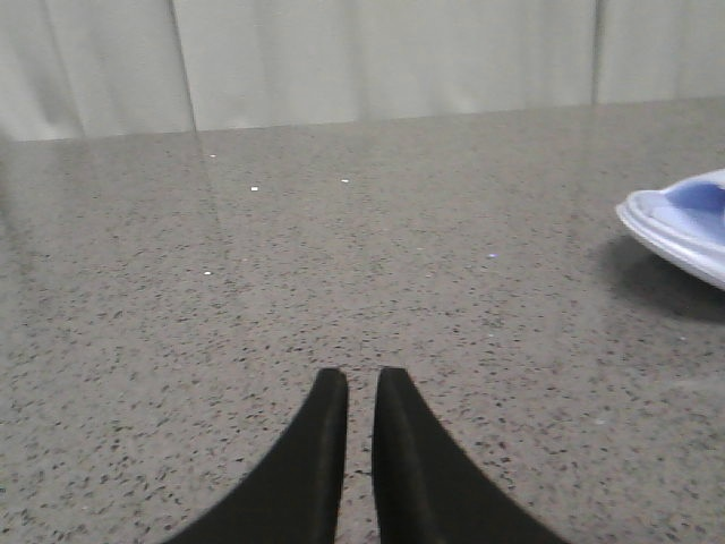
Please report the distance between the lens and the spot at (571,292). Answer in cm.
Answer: Roughly 28.4 centimetres
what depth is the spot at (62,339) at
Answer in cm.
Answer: Roughly 27.2 centimetres
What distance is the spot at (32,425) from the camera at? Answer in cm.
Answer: Roughly 22.0 centimetres
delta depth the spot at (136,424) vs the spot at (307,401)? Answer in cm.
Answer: Roughly 12.2 centimetres
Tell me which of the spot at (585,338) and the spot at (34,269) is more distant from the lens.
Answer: The spot at (34,269)
